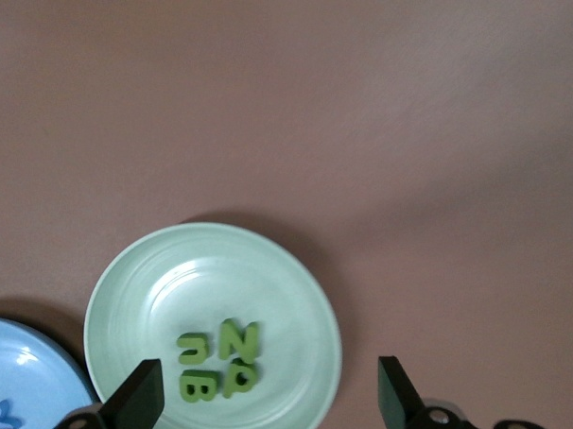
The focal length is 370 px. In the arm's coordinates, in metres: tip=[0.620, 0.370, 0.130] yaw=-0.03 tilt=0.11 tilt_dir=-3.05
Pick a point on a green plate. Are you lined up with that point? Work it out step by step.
Green plate: at (284, 283)
Where the gripper would land: (296, 287)
Gap right in the picture ≈ -0.010 m
Gap up in the picture ≈ 0.002 m
Picture right, in the arm's axes = (cos(yaw), sin(yaw)) = (cos(-0.03), sin(-0.03)) = (1.000, -0.030)
Picture up, in the arm's axes = (-sin(yaw), cos(yaw)) = (0.030, 1.000)
Move = gap right * picture right + gap up * picture up = -0.010 * (1.000, -0.030) + 0.002 * (0.030, 1.000) = (-0.010, 0.002) m
Target = tip + move = (0.620, 0.370) + (-0.010, 0.002) = (0.610, 0.372) m
Length of the move = sqrt((-0.010)^2 + 0.002^2) = 0.010 m
Lined up (within 0.02 m)? 0.010 < 0.02, so yes
